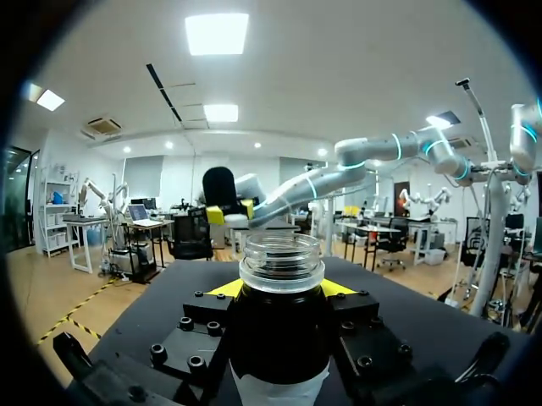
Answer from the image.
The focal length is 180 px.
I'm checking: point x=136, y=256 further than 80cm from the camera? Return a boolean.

True

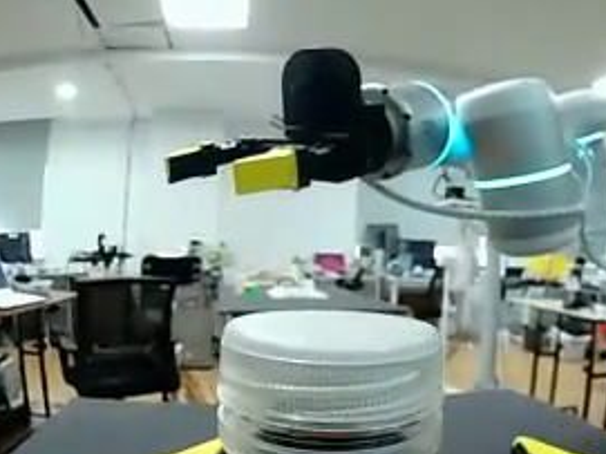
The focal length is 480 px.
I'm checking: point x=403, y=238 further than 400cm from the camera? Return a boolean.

True

